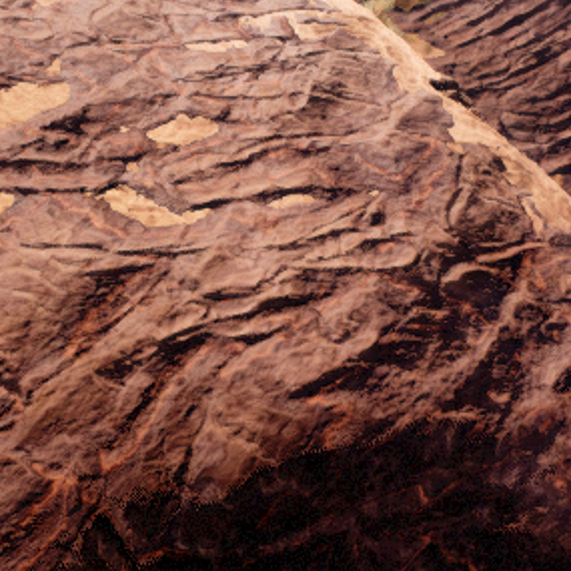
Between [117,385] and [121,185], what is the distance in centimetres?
138

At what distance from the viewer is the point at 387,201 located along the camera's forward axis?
184 inches

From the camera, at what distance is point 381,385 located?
3845 mm

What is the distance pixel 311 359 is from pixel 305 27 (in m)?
3.48

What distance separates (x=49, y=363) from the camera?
10.8 ft

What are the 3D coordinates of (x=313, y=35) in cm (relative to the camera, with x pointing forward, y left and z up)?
(590, -20, 222)

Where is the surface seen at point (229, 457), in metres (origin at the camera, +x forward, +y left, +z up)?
(3.46, 0.32, -0.94)

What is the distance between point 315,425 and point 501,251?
1948 mm

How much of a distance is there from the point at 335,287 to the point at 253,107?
1.70 meters

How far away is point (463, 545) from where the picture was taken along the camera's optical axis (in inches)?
150

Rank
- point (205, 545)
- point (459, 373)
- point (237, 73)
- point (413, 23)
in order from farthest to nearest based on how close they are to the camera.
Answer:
1. point (413, 23)
2. point (237, 73)
3. point (459, 373)
4. point (205, 545)

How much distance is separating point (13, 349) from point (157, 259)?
1024mm

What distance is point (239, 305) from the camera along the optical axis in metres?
3.85

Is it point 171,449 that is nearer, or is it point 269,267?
point 171,449

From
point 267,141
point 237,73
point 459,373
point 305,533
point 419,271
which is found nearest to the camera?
point 305,533

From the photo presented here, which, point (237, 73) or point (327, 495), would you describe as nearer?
point (327, 495)

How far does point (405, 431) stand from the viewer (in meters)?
3.81

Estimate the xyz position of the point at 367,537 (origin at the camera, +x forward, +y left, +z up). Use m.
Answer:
(3.71, -0.44, -1.44)

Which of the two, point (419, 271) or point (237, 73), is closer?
point (419, 271)

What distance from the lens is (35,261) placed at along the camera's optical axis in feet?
11.7

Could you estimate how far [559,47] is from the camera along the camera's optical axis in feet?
29.4

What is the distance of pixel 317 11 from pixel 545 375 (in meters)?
3.89

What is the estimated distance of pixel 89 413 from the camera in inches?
129
